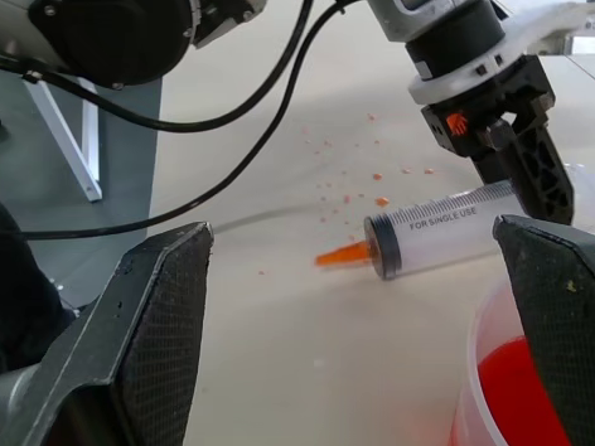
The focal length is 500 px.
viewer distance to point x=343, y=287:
28.1 centimetres.
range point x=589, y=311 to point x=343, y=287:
21.4 centimetres.
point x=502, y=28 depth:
23.0 centimetres.
